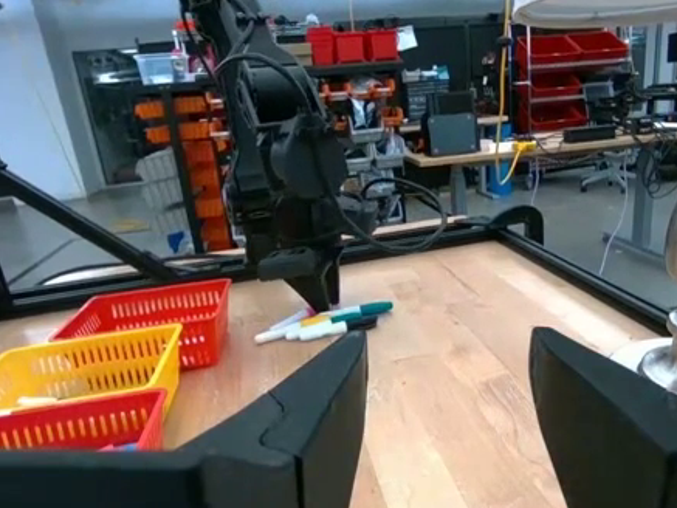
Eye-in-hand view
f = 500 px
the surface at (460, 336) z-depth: 0.482 metres
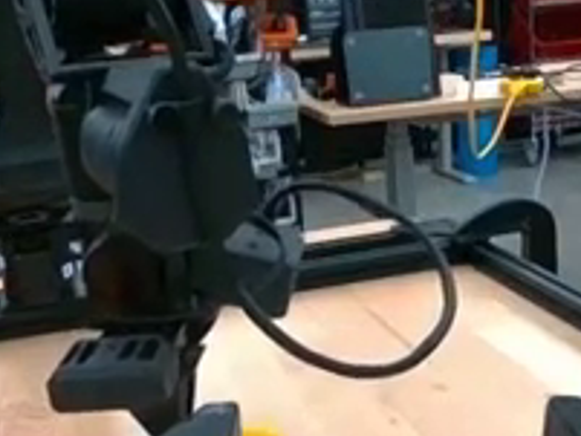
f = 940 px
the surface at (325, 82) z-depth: 2.542 metres
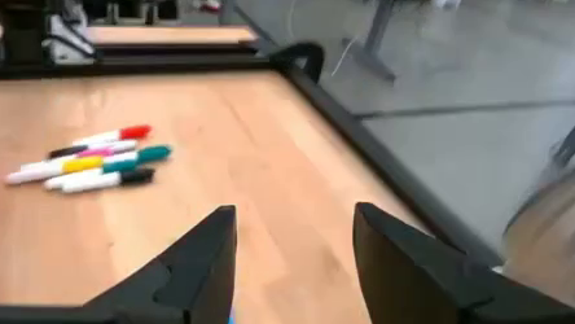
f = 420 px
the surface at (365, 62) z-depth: 3.008 metres
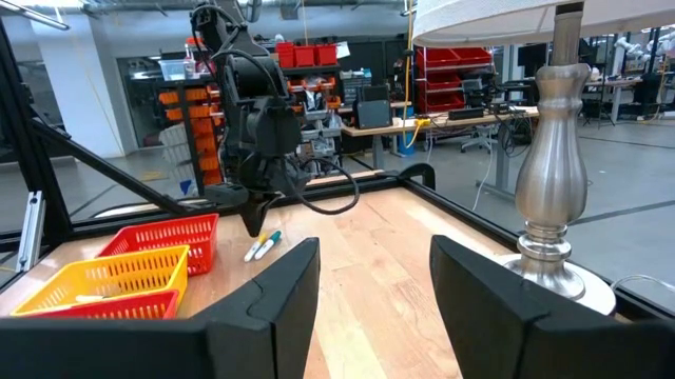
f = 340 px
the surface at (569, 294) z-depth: 0.308 metres
